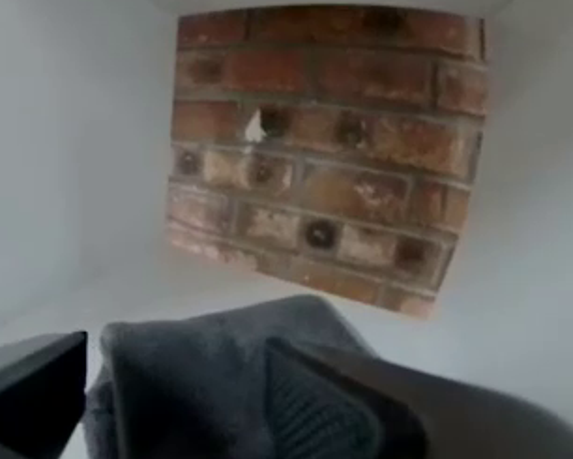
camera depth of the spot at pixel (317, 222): 33.1 centimeters
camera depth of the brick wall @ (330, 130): 29.7 centimeters
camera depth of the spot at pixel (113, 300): 17.5 centimeters
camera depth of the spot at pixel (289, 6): 25.9 centimeters
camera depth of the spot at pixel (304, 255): 34.7 centimeters
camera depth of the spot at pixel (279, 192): 32.8 centimeters
